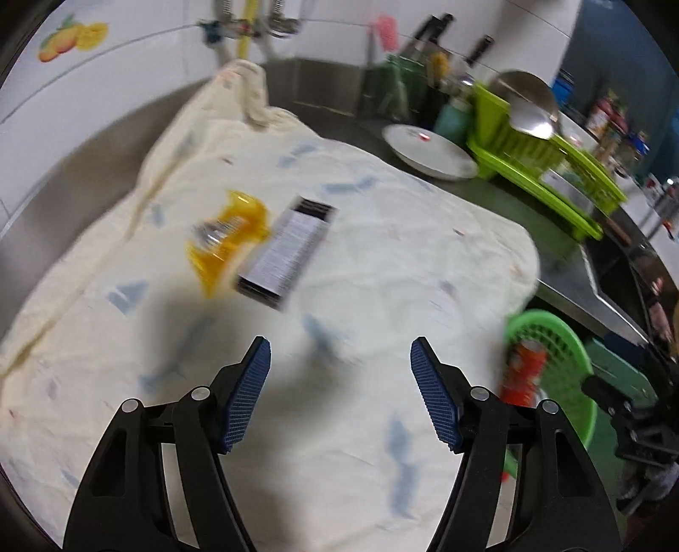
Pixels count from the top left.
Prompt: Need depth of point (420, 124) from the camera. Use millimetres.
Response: approx. 575 mm

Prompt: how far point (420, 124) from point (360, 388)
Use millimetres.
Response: approx. 638 mm

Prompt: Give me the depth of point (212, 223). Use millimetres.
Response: approx. 199 mm

